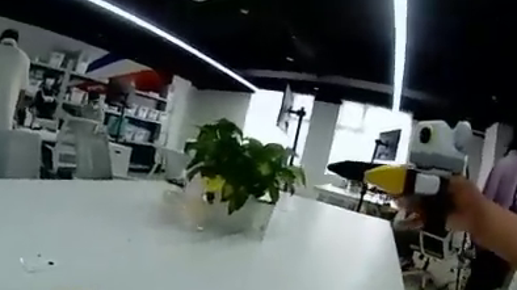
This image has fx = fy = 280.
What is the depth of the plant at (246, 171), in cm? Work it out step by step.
Actual size ≈ 32.0 cm
Edges: (199, 135), (279, 197)
Apparent size = √((279 - 199)² + (197 - 135)²) = 101 px
Depth = focal length · actual size / apparent size = 280 · 32.0 / 101 = 88.7 cm
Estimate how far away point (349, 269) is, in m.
0.720
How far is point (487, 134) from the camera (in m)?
3.884
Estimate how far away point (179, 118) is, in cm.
611.4
